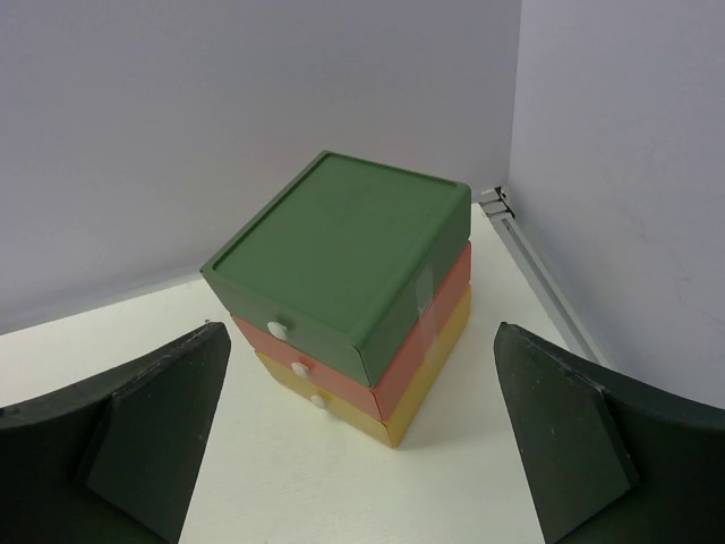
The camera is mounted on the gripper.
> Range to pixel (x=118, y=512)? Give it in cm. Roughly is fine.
Pixel (x=118, y=512) sits about 9 cm away.
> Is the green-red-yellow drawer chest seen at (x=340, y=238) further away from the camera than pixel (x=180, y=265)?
No
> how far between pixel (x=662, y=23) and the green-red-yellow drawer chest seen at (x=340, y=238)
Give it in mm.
They're about 312 mm apart.
